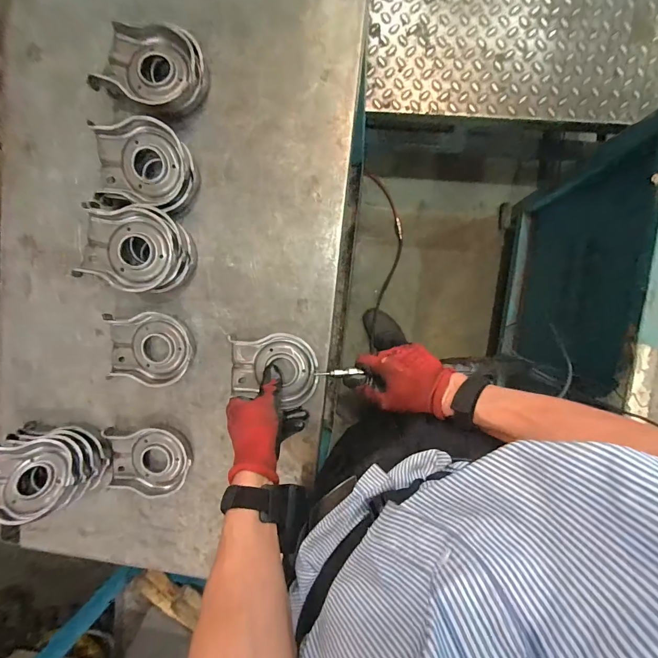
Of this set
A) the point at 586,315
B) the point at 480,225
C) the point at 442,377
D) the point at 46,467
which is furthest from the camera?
the point at 480,225

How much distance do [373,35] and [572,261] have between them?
2.393 ft

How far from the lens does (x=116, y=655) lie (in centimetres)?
112.6

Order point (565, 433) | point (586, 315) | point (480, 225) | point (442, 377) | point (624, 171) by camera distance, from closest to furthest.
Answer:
point (565, 433) → point (442, 377) → point (624, 171) → point (586, 315) → point (480, 225)

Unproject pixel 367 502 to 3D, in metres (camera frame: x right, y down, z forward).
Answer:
(0.036, 0.162, 0.318)

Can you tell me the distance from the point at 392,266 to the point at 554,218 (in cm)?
47.6

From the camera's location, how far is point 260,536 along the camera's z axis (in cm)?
31.8

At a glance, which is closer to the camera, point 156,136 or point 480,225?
point 156,136

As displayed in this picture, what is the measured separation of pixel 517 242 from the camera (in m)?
1.060

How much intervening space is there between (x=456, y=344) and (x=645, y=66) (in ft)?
2.638

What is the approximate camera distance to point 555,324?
86.6cm

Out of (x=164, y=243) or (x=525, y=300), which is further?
(x=525, y=300)

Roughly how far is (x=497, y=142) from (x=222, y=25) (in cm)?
90.8

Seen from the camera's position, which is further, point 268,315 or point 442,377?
point 268,315

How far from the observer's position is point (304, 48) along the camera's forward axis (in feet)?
1.550

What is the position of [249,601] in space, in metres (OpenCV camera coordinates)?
(-0.064, 0.220, 0.270)

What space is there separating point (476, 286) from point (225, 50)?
97.1cm

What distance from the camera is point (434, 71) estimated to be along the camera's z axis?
0.865 metres

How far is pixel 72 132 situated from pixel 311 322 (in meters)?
0.442

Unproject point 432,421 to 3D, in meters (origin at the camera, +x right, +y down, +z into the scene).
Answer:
(0.127, 0.115, 0.422)

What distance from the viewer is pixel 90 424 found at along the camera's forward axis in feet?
1.702

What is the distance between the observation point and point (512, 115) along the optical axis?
0.856 m

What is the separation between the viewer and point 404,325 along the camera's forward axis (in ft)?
3.975
